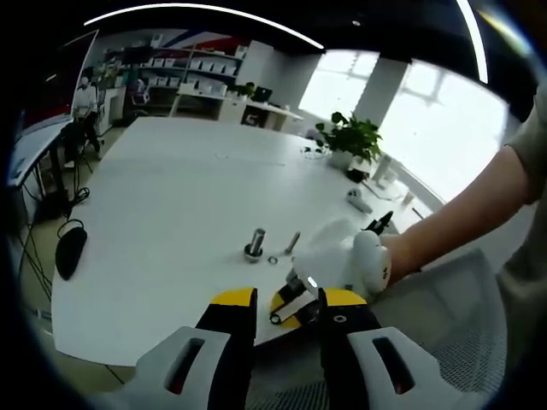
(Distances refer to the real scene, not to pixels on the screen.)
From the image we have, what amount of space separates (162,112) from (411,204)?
5.215 m

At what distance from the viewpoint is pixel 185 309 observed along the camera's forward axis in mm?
206

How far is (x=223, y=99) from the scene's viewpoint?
242.4cm

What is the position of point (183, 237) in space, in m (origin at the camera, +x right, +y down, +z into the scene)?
(-0.197, 0.055, 0.305)

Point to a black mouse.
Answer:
(71, 248)

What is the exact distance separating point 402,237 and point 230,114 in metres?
3.105

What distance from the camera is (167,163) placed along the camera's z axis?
0.470 metres

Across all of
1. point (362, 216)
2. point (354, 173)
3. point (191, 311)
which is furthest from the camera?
point (354, 173)

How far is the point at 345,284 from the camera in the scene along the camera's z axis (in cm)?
13.1

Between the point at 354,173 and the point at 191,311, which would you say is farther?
the point at 354,173

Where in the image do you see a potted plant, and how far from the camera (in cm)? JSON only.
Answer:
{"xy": [349, 139], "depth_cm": 94.7}

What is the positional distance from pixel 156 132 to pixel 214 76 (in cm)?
485.1

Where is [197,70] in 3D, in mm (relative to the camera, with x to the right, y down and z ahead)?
(-2444, -3791, 3432)

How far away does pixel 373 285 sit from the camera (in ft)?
0.374

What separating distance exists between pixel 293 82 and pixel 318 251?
5.417m

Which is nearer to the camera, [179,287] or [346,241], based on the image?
[346,241]

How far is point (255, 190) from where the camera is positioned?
1.726ft

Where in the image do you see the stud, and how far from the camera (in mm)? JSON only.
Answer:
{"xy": [256, 243], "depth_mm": 304}

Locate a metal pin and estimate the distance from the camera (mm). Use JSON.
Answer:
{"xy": [292, 243], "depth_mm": 359}

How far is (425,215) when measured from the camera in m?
1.156

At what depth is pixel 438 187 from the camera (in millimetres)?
1869
